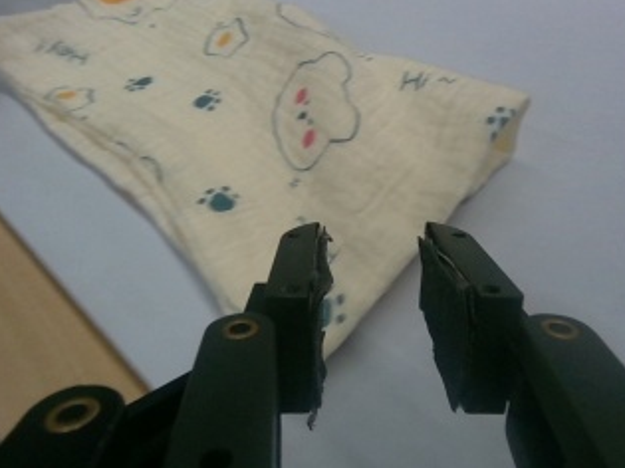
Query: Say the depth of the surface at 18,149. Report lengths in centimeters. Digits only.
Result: 24.5
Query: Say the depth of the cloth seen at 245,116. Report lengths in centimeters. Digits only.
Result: 22.8
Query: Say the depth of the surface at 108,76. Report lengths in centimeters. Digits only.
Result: 26.9
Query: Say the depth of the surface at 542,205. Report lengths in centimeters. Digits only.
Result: 16.8
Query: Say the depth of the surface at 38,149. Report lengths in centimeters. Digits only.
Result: 24.2
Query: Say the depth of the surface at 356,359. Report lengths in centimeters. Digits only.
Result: 15.1
